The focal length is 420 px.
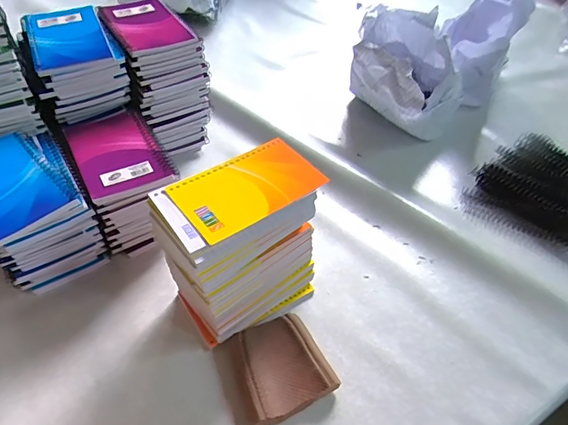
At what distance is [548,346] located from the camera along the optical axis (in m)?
0.442

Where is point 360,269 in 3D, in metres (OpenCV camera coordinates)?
(0.091, 0.068, 0.501)

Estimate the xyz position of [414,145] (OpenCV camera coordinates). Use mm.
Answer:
(215, -110, 692)

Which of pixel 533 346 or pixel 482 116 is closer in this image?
pixel 533 346

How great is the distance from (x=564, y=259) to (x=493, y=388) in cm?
21.7

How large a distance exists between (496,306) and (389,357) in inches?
5.69

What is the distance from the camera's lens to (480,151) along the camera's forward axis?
666mm

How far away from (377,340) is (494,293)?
15.3cm

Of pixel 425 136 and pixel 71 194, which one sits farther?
pixel 425 136

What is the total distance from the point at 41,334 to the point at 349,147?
1.528 feet

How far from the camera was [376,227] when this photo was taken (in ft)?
1.795

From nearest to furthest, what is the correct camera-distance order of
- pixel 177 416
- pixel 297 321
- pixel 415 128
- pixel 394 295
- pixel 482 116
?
1. pixel 177 416
2. pixel 297 321
3. pixel 394 295
4. pixel 415 128
5. pixel 482 116

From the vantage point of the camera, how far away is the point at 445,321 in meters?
0.458

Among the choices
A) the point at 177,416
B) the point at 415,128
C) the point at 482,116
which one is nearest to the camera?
the point at 177,416

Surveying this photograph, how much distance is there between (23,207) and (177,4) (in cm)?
63.9

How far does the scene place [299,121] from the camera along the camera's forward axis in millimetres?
790

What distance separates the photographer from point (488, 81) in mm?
701

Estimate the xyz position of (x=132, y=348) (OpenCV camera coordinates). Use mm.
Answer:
(-153, 138, 431)

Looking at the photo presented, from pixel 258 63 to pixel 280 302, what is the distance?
1.880 feet

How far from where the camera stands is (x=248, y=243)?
366mm

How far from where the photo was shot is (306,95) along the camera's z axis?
2.668 feet

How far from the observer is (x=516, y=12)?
0.649 m

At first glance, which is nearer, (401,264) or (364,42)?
(401,264)
